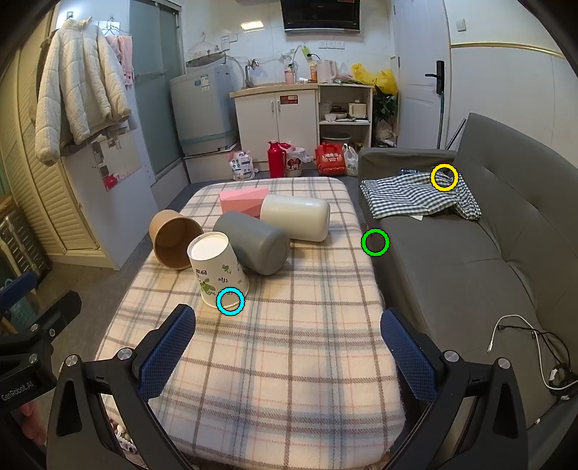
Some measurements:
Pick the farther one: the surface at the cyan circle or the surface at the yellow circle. The surface at the yellow circle is the more distant one.
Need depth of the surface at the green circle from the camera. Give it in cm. 82.5 centimetres from the camera.
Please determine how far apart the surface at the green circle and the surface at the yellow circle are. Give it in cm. Looks like 49.5 centimetres.
